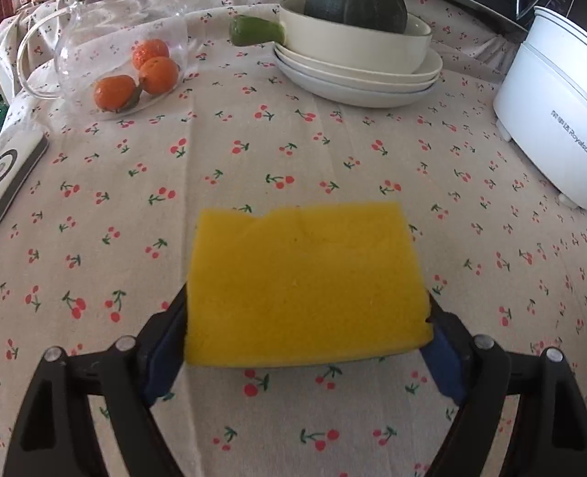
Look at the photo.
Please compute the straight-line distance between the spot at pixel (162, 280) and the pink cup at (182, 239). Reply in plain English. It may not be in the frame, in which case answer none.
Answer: none
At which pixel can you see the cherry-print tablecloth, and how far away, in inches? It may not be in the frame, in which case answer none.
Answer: (269, 143), 7.5 inches
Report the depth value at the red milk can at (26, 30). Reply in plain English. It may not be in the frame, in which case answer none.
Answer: none
